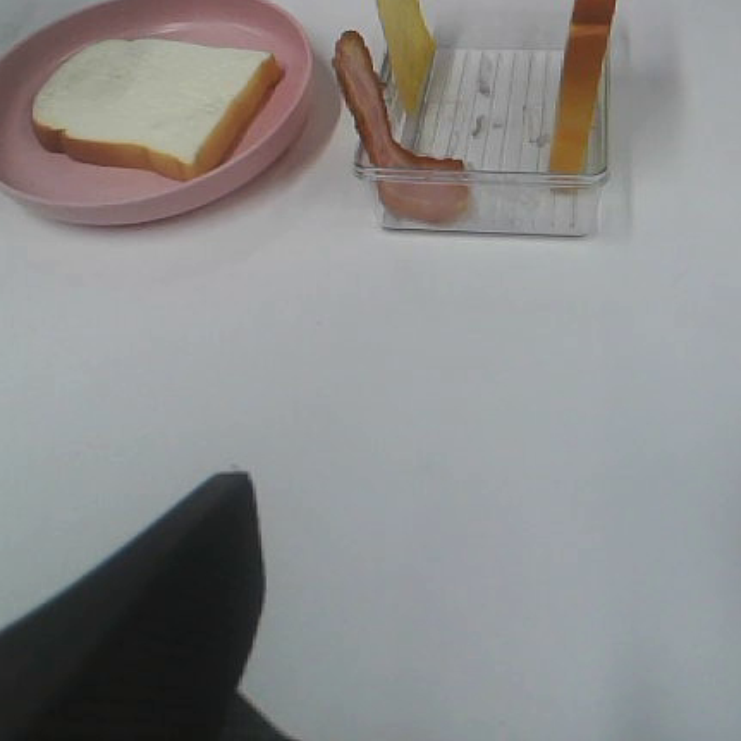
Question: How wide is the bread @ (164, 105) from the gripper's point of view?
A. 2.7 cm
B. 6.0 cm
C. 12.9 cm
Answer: C

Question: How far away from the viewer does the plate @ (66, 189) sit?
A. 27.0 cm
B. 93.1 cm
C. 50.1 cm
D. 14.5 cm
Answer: C

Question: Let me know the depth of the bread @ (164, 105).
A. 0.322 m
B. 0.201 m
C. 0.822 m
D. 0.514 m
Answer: D

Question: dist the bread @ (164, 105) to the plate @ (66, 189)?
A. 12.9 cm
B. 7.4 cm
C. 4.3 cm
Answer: B

